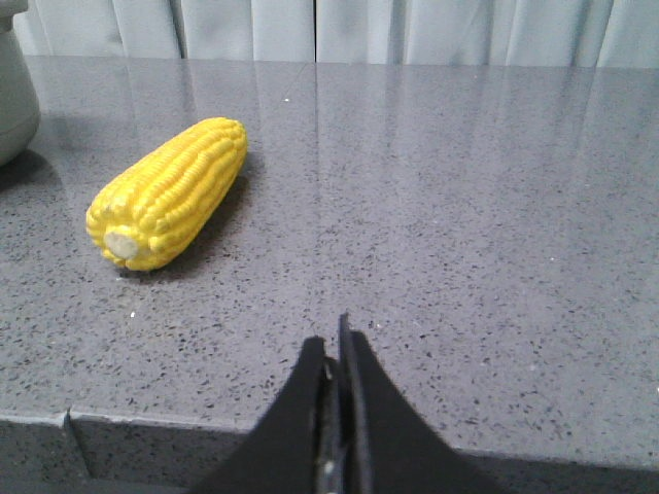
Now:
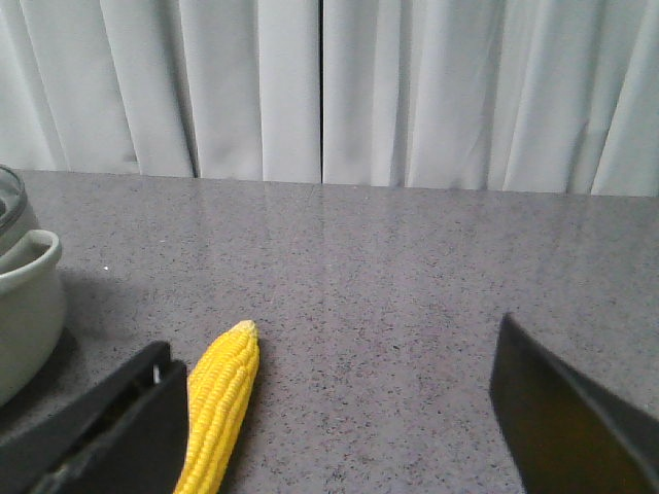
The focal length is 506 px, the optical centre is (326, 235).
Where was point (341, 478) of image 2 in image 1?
[335, 233]
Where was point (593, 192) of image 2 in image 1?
[599, 65]
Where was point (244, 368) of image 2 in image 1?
[230, 140]
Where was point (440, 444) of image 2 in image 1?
[441, 212]
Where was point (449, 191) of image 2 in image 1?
[449, 66]
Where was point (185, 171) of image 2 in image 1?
[173, 53]
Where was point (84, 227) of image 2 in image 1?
[65, 87]
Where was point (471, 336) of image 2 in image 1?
[473, 149]
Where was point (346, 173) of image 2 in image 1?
[341, 51]
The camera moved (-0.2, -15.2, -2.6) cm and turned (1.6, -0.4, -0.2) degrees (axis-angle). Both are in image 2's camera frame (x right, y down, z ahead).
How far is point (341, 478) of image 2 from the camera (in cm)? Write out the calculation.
Same point in image 1: (335, 233)
Lens distortion: small
Corrected for the turn = (335, 233) rotated by (-1.6, 0.4, 0.2) degrees = (339, 247)
Shift in y = 247 - 478 = -231 px
Pixels from centre = 247 - 235 = 12 px
Depth = (focal length * move down - pixels from centre * move ahead) / shift = (506 * (-15.2) - 12 * (-2.6)) / (-231) = (-7691.2 - (-31.2)) / (-231) = -7660 / (-231) = 33.2 cm
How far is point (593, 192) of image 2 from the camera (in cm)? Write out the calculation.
Same point in image 1: (599, 65)
Lens distortion: small
Corrected for the turn = (599, 65) rotated by (-1.6, 0.4, 0.2) degrees = (602, 81)
Shift in y = 81 - 192 = -111 px
Pixels from centre = 81 - 235 = -154 px
Depth = (focal length * move down - pixels from centre * move ahead) / shift = (506 * (-15.2) - (-154) * (-2.6)) / (-111) = (-7691.2 - 400.4) / (-111) = -8091.6 / (-111) = 72.9 cm
